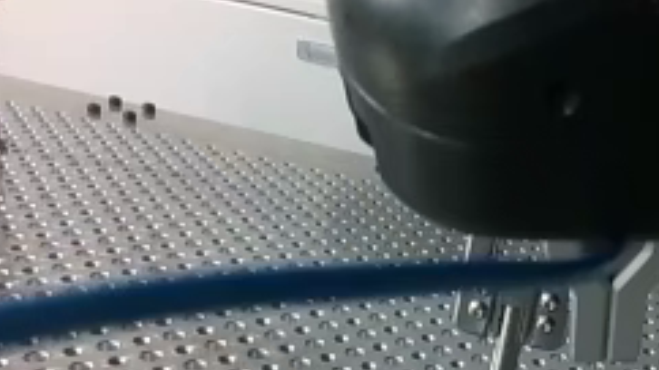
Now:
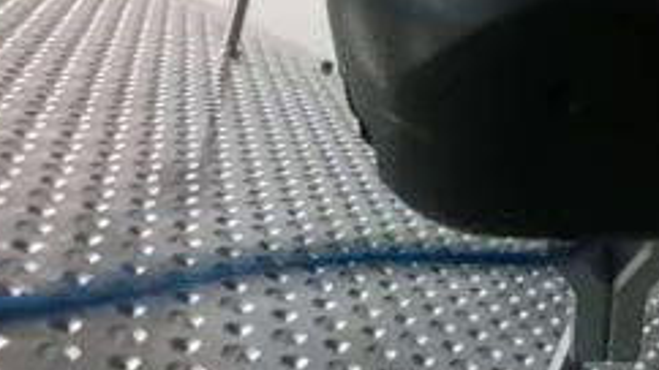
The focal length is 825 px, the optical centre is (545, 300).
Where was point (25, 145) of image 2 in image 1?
out of view
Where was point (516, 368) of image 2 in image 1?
out of view
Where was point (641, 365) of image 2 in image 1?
out of view
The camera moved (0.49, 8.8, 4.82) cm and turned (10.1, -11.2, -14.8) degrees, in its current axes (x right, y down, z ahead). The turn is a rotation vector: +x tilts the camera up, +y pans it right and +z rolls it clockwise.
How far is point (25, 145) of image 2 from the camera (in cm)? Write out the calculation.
Same point in image 1: out of view, so can't triangulate
Depth ≈ 30.1 cm
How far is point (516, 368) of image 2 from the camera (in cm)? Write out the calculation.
Same point in image 1: out of view, so can't triangulate
Depth ≈ 28.7 cm
